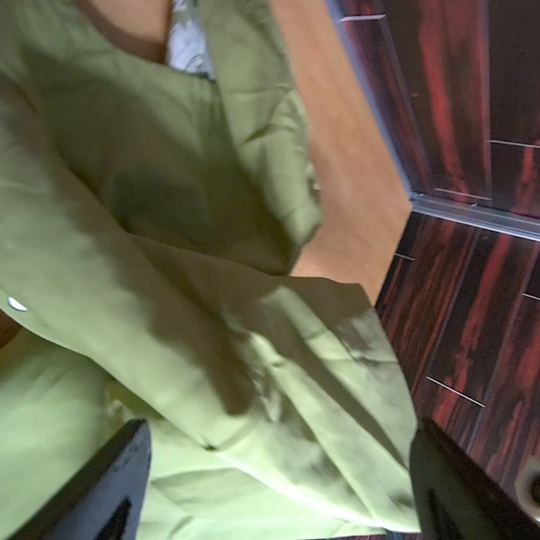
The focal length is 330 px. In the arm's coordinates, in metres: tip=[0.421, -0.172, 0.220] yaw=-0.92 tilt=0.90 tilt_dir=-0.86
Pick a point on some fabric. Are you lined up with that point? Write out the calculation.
Fabric: at (134, 211)
Where the gripper would land if lowered vertically: (113, 321)
Offset right in the picture ≈ 0.062 m
Offset up in the picture ≈ 0.015 m
Picture right, in the arm's axes = (cos(yaw), sin(yaw)) = (cos(-0.92), sin(-0.92)) = (0.606, -0.796)
Picture up, in the arm's axes = (-sin(yaw), cos(yaw)) = (0.796, 0.606)
Move = offset right × picture right + offset up × picture up = 0.062 × (0.606, -0.796) + 0.015 × (0.796, 0.606) = (0.050, -0.040) m
Goal = tip + move = (0.421, -0.172) + (0.050, -0.040) = (0.471, -0.212) m
Length of the move = √(0.050² + (-0.040)²) = 0.064 m
Lined up (within 0.02 m)? 0.064 ≥ 0.02, so no
